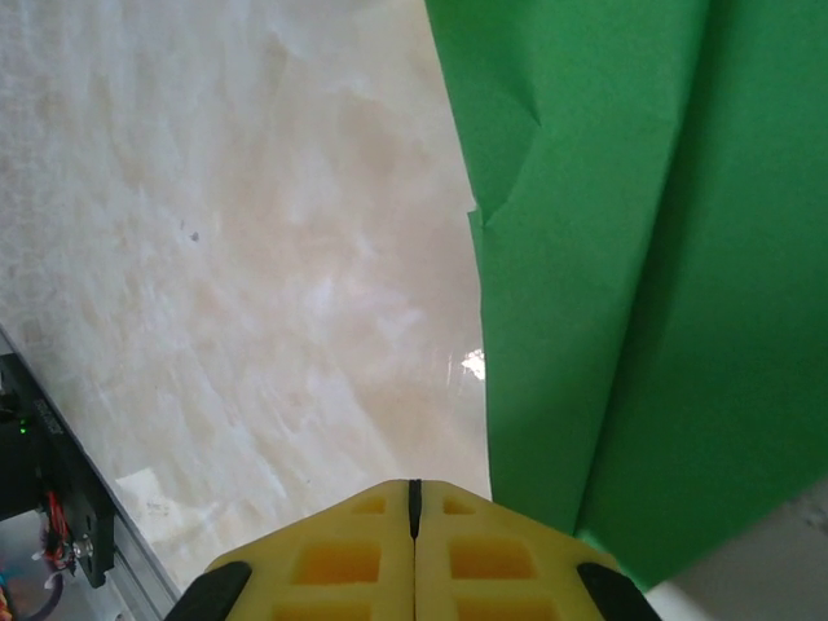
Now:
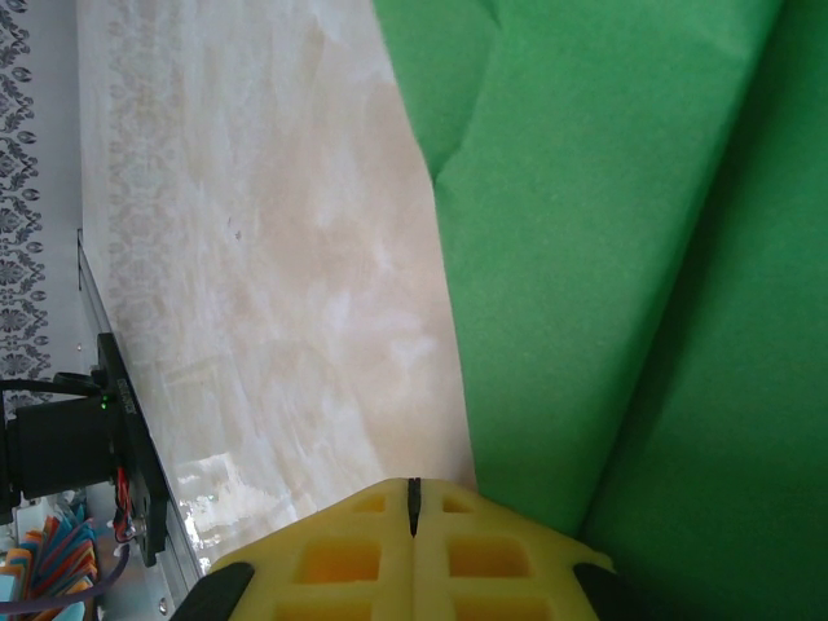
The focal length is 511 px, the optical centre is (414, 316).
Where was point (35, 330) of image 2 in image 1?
out of view
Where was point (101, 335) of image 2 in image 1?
[3, 357]
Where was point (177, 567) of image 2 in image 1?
[133, 579]
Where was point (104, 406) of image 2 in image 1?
[23, 431]
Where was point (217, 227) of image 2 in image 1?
[167, 230]
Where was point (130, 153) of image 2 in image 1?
[32, 159]
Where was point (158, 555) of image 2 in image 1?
[107, 573]
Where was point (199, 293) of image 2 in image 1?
[147, 297]
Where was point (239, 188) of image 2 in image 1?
[193, 191]
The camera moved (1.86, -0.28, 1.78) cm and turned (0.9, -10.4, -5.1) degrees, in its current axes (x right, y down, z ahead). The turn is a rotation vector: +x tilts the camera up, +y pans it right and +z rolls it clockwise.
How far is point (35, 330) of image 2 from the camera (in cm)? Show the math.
In image 1: out of view, so can't triangulate
Estimated depth ≈ 59.5 cm
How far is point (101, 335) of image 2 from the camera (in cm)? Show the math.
In image 1: (3, 357)
Lens distortion: small
Without the rotation = (3, 357) rotated by (-0.9, 10.4, 5.1) degrees = (135, 331)
Shift in x = 135 - 101 = 34 px
Pixels from centre = 135 - 414 = -279 px
Depth = (focal length * move right - pixels from centre * move ahead) / shift = (511 * 1.86 - (-279) * 1.78) / 34 = (950.46 - (-496.62)) / 34 = 1447.08 / 34 = 42.6 cm
